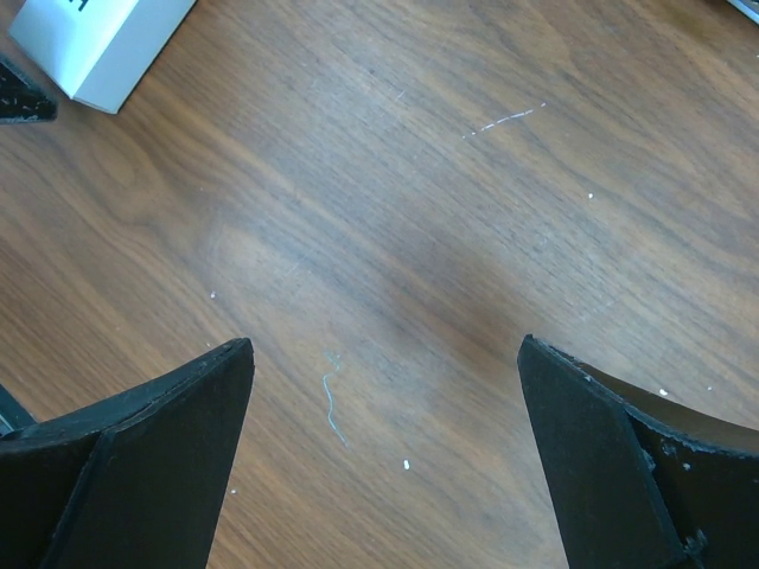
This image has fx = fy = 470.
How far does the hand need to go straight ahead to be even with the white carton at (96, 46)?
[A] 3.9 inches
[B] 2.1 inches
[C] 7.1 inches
C
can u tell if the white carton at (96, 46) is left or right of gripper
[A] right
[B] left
B
